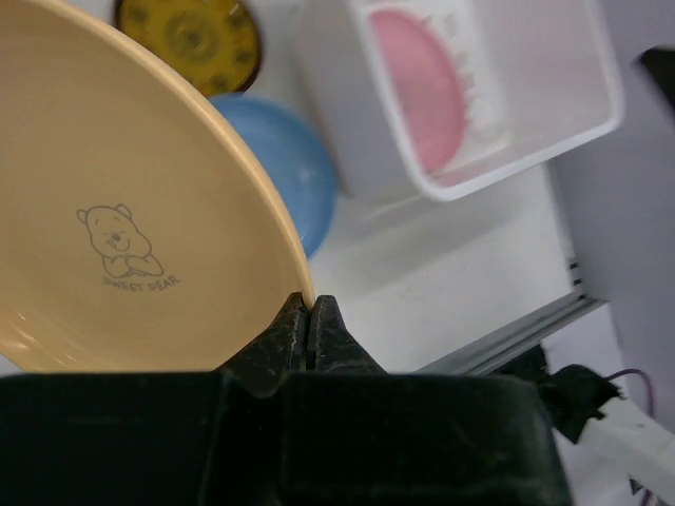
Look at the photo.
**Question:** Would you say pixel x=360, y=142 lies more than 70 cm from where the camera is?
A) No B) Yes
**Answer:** A)

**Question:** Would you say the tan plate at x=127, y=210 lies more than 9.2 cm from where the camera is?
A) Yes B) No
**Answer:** A)

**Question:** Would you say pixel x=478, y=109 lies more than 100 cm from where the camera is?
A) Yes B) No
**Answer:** B)

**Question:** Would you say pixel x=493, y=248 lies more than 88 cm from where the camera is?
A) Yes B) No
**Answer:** B)

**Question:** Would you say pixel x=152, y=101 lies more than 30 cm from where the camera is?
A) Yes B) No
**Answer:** B)

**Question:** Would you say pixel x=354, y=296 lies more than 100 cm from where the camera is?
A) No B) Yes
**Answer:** A)

